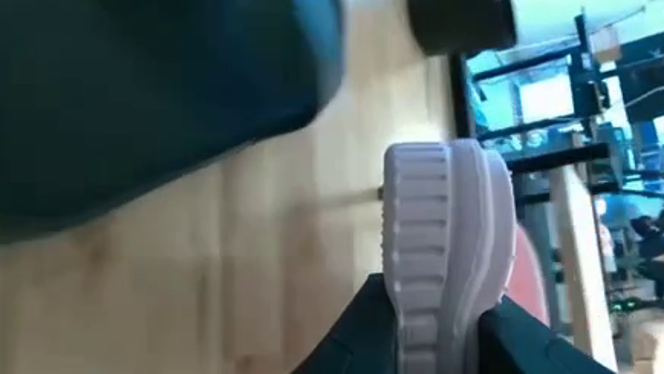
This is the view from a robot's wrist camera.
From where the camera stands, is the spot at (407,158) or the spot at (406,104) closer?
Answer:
The spot at (407,158)
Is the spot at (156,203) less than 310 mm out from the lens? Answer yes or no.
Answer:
Yes
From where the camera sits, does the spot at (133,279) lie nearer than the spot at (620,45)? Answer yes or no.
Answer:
Yes
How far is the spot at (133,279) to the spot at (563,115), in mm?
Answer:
3381 mm
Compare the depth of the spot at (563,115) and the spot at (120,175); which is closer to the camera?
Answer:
The spot at (120,175)
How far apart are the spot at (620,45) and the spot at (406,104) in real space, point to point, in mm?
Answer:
3059 mm
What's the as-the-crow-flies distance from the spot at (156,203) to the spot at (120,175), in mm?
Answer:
56 mm
